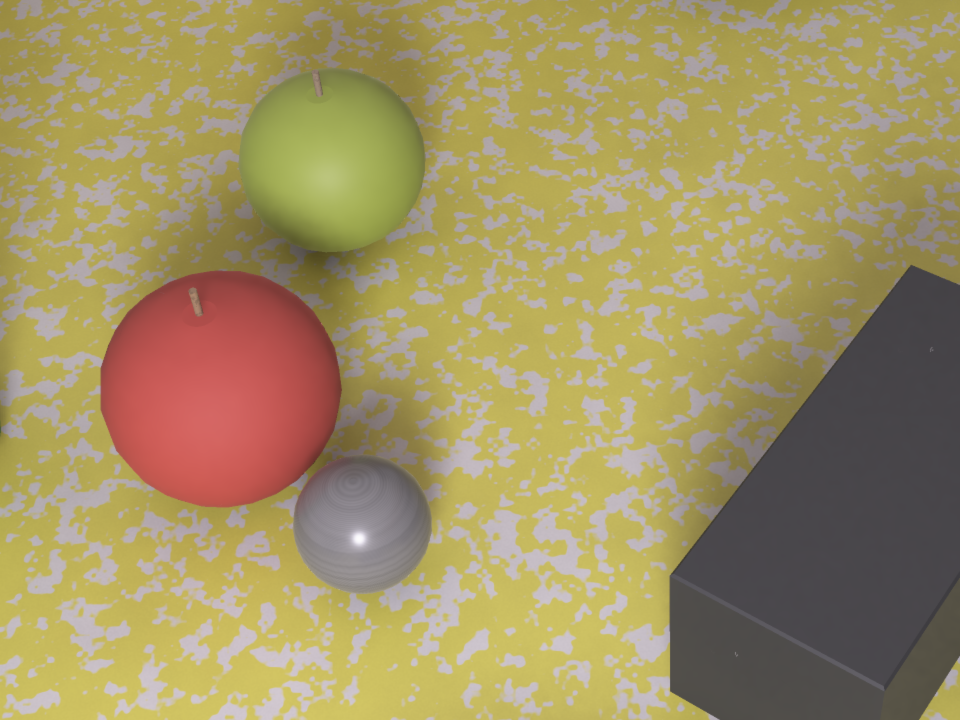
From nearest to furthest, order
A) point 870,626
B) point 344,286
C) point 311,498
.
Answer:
point 870,626
point 311,498
point 344,286

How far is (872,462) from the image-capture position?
0.495 metres

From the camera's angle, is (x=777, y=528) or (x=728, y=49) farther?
(x=728, y=49)

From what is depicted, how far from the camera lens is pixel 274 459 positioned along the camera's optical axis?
1.784ft

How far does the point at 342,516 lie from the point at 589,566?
0.083 meters

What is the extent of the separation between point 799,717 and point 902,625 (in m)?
0.044

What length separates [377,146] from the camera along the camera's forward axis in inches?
24.21

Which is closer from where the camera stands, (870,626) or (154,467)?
(870,626)

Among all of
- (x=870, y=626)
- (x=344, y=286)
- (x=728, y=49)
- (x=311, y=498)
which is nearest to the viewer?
(x=870, y=626)

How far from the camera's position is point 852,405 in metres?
0.509

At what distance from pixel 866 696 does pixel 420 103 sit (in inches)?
13.35

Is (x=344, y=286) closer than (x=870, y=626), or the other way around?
(x=870, y=626)

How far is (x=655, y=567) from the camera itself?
55.2cm

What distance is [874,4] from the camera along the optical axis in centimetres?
72.6

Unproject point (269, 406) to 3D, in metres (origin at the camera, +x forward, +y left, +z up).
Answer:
(0.536, 0.064, -0.014)

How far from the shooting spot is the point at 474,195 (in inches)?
26.38

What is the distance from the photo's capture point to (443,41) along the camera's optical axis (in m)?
0.733

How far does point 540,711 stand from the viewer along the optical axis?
521 mm

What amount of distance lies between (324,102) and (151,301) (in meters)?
0.107

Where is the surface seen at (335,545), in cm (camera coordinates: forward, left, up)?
(52.6, 4.3, -5.5)

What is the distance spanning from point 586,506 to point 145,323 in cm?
15.1

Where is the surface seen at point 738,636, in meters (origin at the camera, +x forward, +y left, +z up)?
(0.475, -0.069, -0.074)

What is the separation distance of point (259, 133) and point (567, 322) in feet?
0.416
